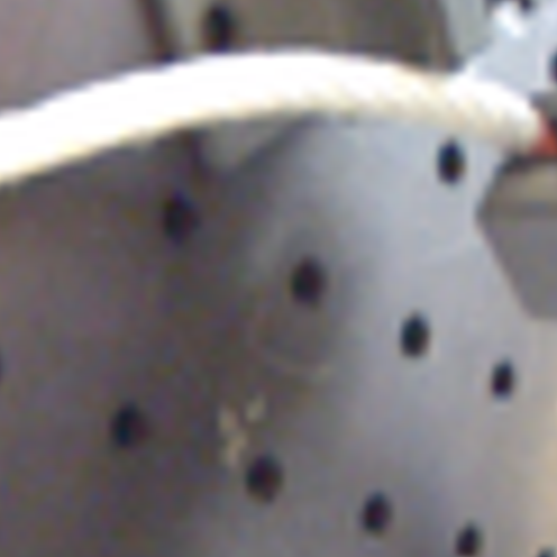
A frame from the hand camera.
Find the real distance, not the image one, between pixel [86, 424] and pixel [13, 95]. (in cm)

3.5

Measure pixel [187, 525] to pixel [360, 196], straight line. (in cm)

4.9

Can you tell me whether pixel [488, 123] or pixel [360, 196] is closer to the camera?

pixel [488, 123]

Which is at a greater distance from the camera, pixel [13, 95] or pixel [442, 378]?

pixel [442, 378]

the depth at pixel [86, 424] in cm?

13.2

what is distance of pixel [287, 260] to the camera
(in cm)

14.9

